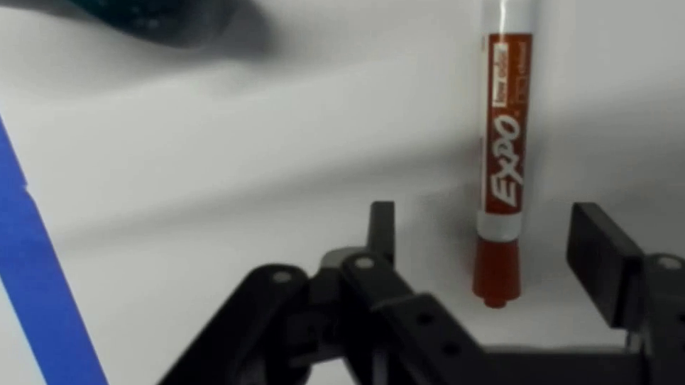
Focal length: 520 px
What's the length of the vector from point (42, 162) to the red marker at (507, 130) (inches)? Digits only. 6.9
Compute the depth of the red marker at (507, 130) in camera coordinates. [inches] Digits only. 7.3
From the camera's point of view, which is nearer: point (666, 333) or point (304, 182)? point (666, 333)
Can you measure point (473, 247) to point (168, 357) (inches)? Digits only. 5.3
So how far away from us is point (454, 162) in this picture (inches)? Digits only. 8.0
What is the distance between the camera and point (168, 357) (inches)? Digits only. 9.0
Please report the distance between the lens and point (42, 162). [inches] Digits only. 8.1
